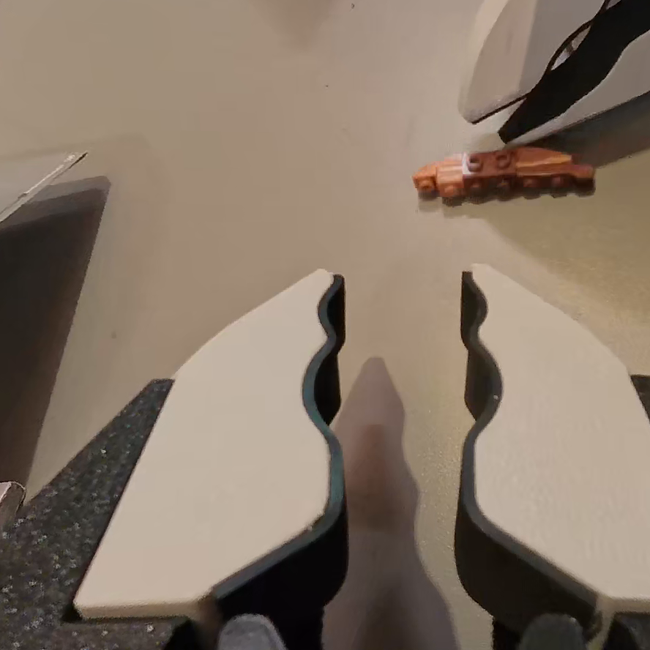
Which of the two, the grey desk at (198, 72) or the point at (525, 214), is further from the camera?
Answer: The grey desk at (198, 72)
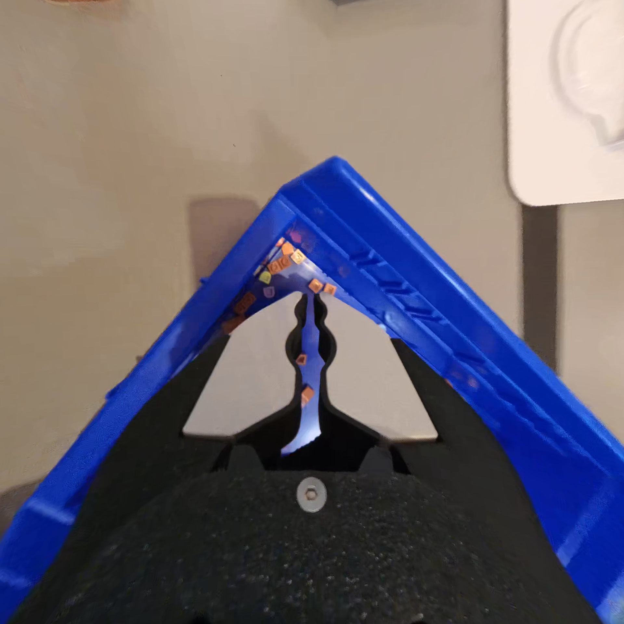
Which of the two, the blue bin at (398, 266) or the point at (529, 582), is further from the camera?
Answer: The blue bin at (398, 266)
